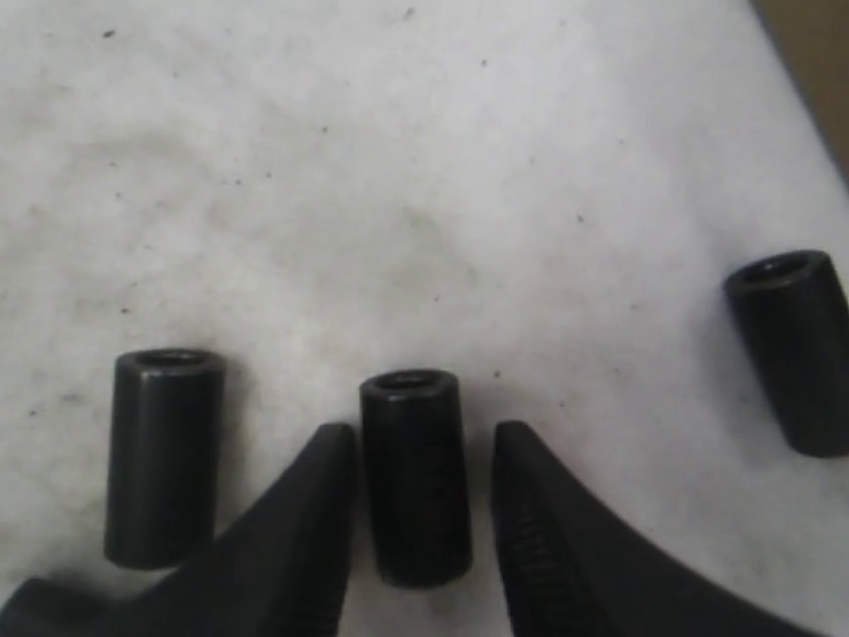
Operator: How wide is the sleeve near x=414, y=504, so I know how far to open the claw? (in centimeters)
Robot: 1.7 cm, roughly.
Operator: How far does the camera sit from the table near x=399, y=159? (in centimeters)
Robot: 11.9 cm from the camera.
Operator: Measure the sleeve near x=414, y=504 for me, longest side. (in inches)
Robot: 1.4 in end to end.
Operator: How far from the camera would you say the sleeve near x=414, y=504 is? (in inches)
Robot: The camera is 4.1 in from the sleeve near x=414, y=504.
